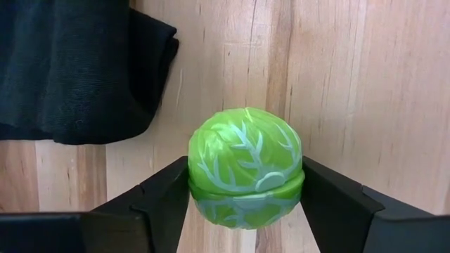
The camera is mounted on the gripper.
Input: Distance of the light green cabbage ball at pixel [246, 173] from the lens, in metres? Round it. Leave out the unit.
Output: 0.08
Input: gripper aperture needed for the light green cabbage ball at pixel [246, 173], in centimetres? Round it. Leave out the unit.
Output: 4
